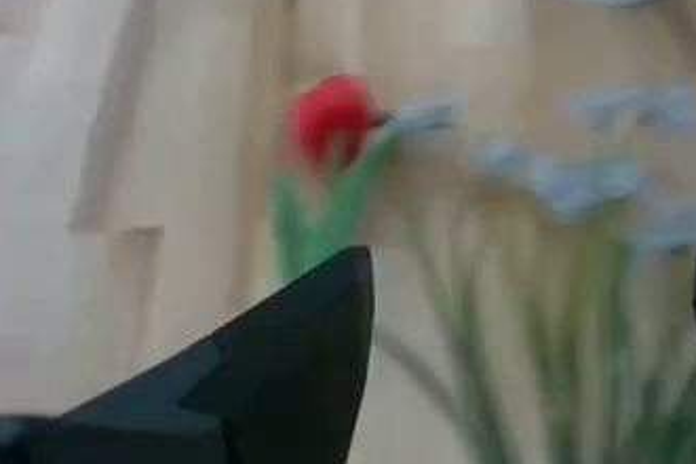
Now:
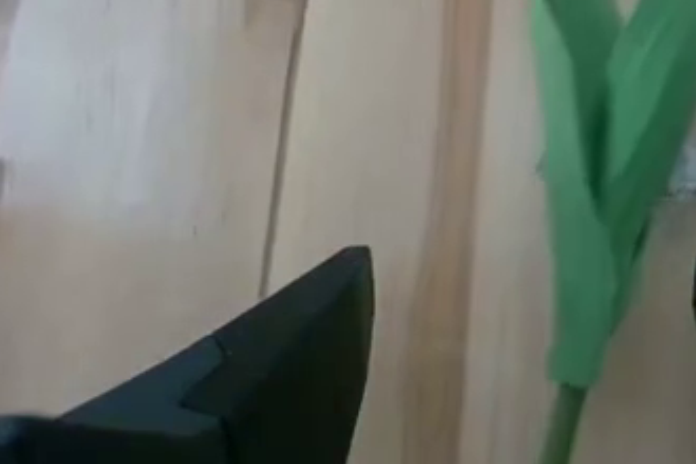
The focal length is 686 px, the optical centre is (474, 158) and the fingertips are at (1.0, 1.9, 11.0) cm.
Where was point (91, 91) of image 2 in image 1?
[19, 293]
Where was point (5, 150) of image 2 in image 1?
out of view
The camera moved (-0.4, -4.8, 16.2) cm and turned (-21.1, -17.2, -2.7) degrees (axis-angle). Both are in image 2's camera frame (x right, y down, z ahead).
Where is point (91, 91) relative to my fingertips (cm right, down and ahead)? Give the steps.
Same point in image 1: (19, 293)
Lens distortion: small
Corrected for the turn = (19, 293) rotated by (21.1, 17.2, 2.7) degrees = (274, 20)
Parallax in x = 274 - 91 = 183 px
Pixels from centre = 274 - 474 = -200 px
Depth = (focal length × move right - pixels from centre × move ahead) / parallax = (686 × (-0.4) - (-200) × 16.2) / 183 = (-274.4 - (-3240)) / 183 = 2965.6 / 183 = 16.2 cm
Right of the camera = (x - centre x) × depth / focal length = (91 - 474) × 16.2 / 686 = -9.0 cm
Down from the camera = (y - centre y) × depth / focal length = (91 - 158) × 16.2 / 686 = -1.6 cm
Offset = (right, down, depth) - fingertips = (-9.0, -1.6, 16.2) - (1.0, 1.9, 11.0) = (-10.0, -3.5, 5.2) cm
Between the fingers? no
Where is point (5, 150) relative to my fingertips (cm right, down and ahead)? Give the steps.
Same point in image 1: out of view, so can't triangulate
Depth ≈ 16.9 cm
Right of the camera = (x - centre x) × depth / focal length = (5 - 474) × 16.9 / 686 = -11.6 cm
Down from the camera = (y - centre y) × depth / focal length = (150 - 158) × 16.9 / 686 = -0.2 cm
Offset = (right, down, depth) - fingertips = (-11.6, -0.2, 16.9) - (1.0, 1.9, 11.0) = (-12.6, -2.1, 5.9) cm
Between the fingers? no
